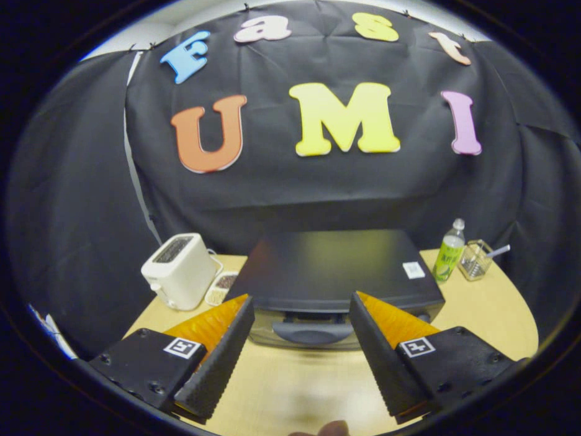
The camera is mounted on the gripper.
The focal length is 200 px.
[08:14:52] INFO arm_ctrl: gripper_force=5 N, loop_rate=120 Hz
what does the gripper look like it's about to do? reach for the black appliance's handle
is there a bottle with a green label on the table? yes, there's one on the right side of the table.
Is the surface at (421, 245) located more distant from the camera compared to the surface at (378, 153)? yes
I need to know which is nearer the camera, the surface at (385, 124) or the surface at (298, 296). the surface at (298, 296)
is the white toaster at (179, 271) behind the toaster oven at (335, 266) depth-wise yes
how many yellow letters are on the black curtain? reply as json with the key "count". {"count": 2}
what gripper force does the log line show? the log shows a gripper force of 5 N.
